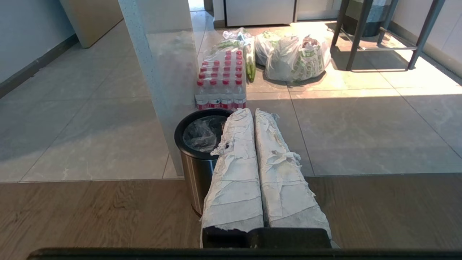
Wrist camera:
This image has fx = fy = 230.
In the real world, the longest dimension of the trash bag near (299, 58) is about 14.9 inches.
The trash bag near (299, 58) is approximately 10.2 inches in width.
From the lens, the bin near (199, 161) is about 23.5 inches away.
